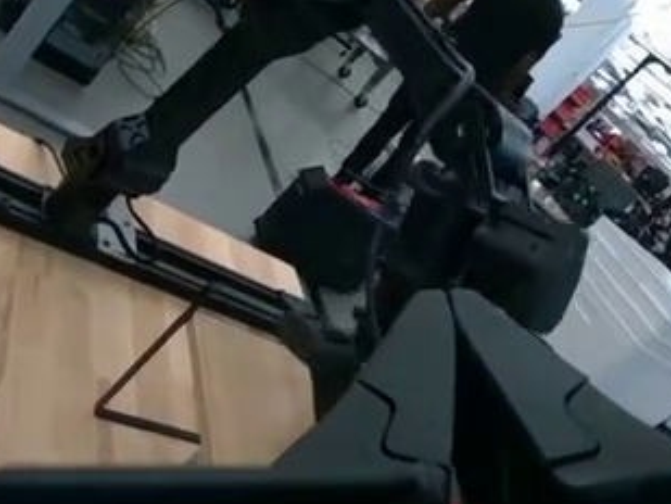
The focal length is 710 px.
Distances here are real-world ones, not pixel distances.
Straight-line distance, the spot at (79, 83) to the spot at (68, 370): 2.197 m.
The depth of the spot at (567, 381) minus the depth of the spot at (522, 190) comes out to -0.425 m.
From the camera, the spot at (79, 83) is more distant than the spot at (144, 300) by 1.804 m.
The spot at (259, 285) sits 0.995 m from the camera.
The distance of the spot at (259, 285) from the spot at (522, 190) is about 0.560 m.
